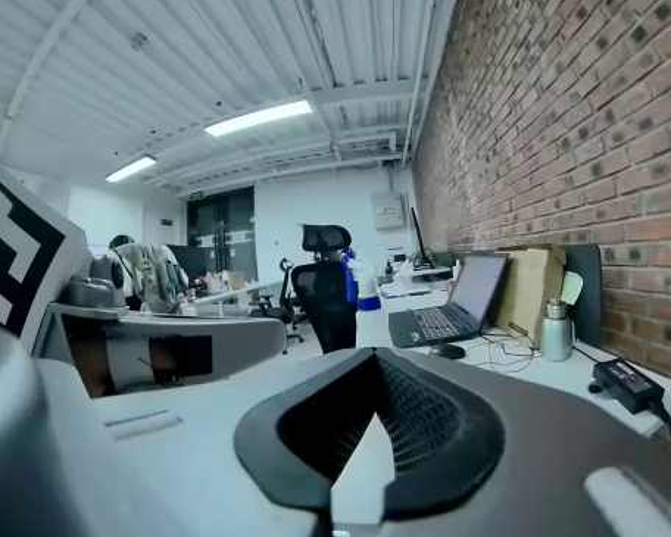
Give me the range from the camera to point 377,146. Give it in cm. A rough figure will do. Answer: Point 377,146 sits about 296 centimetres away.
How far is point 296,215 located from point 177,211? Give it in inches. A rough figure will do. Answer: That's roughly 101 inches.
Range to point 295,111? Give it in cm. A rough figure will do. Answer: About 176 centimetres.
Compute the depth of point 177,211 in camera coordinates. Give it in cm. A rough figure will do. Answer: 400 centimetres.
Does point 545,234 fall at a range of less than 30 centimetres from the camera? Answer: no
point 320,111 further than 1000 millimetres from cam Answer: yes
